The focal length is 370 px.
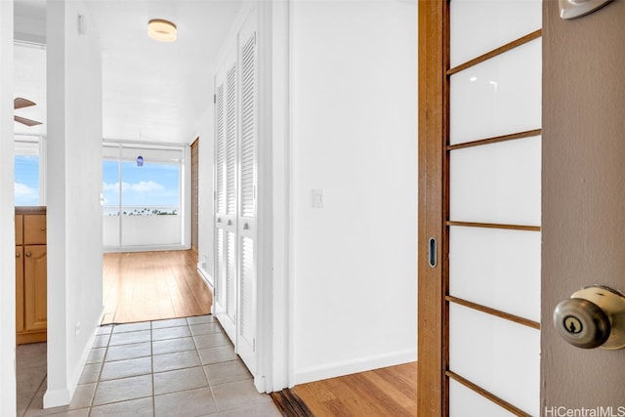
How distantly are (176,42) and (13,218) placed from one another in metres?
2.78

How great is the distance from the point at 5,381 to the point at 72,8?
218cm

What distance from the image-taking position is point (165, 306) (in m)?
4.02

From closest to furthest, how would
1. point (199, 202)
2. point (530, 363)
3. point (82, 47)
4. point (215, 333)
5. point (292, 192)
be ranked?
point (530, 363) < point (292, 192) < point (82, 47) < point (215, 333) < point (199, 202)

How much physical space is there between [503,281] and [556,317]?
689 millimetres

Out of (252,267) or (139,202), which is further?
(139,202)

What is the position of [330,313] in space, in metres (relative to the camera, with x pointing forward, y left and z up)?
(2.29, -0.11, -0.65)

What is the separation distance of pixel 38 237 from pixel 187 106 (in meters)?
3.26

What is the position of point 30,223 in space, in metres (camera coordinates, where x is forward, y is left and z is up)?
(2.83, 2.14, -0.11)

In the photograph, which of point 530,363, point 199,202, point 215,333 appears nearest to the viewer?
point 530,363

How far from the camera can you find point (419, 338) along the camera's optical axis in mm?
1300

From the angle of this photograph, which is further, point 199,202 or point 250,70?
point 199,202

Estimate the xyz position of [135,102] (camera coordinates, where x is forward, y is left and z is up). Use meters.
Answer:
(5.35, 2.55, 1.53)

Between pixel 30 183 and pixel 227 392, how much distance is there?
29.3ft

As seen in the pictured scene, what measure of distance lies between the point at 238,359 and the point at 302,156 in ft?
4.98

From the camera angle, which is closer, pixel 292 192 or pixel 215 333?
pixel 292 192

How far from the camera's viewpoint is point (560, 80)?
15.9 inches

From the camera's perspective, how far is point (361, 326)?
2377 millimetres

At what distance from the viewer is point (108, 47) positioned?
11.3 ft

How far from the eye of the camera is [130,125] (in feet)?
22.6

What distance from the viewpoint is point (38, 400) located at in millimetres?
2062

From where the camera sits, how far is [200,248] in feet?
20.0

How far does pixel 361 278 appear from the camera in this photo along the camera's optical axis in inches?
93.4
